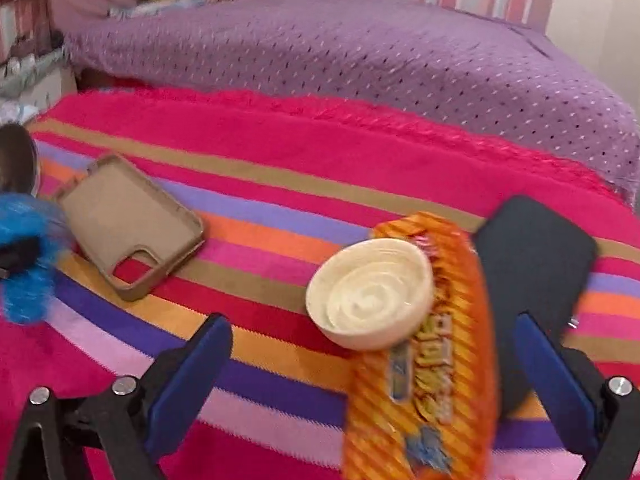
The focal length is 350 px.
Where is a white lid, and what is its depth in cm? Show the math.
Position in the image: (369, 294)
Opposite edges: (319, 329), (427, 258)
Size in pixels = sqrt((427 - 319)^2 + (329 - 258)^2) = 129 px
Actual size: about 6.0 cm
Depth = focal length * actual size / size in pixels = 350 * 6.0 / 129 = 16.3 cm
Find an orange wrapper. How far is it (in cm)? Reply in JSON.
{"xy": [421, 401], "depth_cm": 13.1}
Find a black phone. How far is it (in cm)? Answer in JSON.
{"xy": [534, 269], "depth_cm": 19.1}
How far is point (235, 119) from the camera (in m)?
0.29
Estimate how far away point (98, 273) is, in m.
0.17
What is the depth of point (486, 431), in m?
0.11
